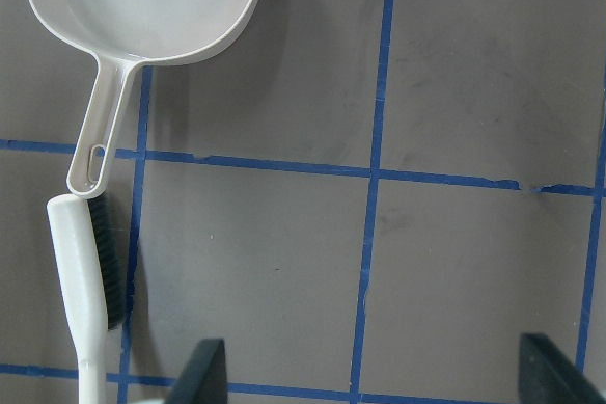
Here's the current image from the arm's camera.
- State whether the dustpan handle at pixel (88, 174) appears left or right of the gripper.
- Left.
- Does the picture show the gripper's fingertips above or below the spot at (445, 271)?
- Below.
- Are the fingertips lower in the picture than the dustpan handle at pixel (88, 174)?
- Yes.
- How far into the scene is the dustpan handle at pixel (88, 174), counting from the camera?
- About 0.446 m.
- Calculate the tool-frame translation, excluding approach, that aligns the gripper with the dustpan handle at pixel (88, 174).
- Left 0.242 m, up 0.029 m.
